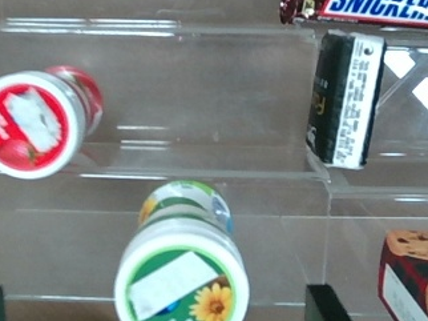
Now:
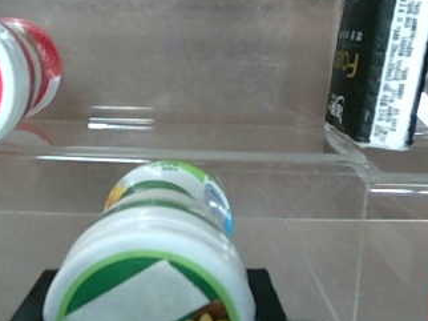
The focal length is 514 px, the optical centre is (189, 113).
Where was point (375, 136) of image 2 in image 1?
[337, 159]
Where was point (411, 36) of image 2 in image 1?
[362, 86]
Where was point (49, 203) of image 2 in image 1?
[98, 207]
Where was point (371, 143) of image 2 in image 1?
[334, 164]
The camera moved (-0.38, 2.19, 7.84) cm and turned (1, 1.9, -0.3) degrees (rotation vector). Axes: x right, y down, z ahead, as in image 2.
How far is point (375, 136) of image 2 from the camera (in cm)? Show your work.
Match in image 1: (337, 159)
Lens distortion: small
With the camera's turn undone = (337, 159) rotated by (-1, -1.9, 0.3) degrees = (319, 168)
Parallax in x = 319 - 375 = -56 px
Pixels from centre = 319 - 189 = 130 px
Depth = (focal length * move right - pixels from centre * move ahead) / parallax = (514 * (-0.38) - 130 * 7.84) / (-56) = (-195.32 - 1019.2) / (-56) = -1214.52 / (-56) = 21.7 cm
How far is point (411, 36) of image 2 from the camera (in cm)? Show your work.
Match in image 1: (362, 86)
Lens distortion: small
With the camera's turn undone = (362, 86) rotated by (-1, -1.9, 0.3) degrees = (343, 96)
Parallax in x = 343 - 411 = -68 px
Pixels from centre = 343 - 189 = 154 px
Depth = (focal length * move right - pixels from centre * move ahead) / parallax = (514 * (-0.38) - 154 * 7.84) / (-68) = (-195.32 - 1207.36) / (-68) = -1402.68 / (-68) = 20.6 cm
